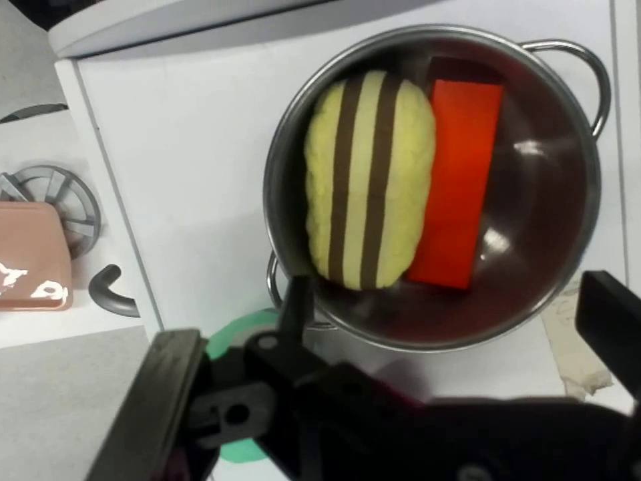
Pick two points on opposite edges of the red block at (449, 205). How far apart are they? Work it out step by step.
Actual span: about 9.0 cm
Opposite edges: (437, 286), (469, 81)
Apparent span = sqrt((469 - 437)^2 + (286 - 81)^2) = 207 px
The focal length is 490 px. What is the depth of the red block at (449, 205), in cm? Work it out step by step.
Depth = focal length * actual span / apparent span = 490 * 9.0 / 207 = 21.3 cm
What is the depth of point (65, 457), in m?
1.357
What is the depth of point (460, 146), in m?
0.212
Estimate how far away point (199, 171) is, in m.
0.244
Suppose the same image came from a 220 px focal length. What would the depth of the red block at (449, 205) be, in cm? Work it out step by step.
Depth = focal length * actual span / apparent span = 220 * 9.0 / 207 = 9.6 cm
